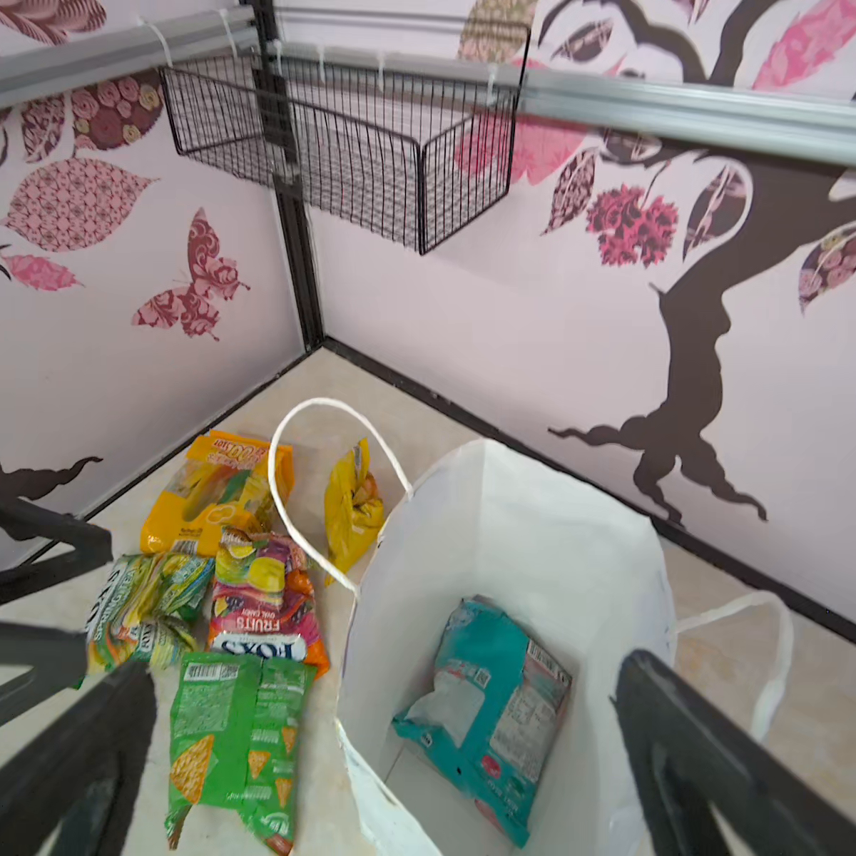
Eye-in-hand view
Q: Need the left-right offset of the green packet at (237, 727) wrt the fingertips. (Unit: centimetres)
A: left: 12 centimetres
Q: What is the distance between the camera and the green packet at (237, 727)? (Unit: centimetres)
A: 42 centimetres
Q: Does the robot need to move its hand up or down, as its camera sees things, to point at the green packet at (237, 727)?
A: down
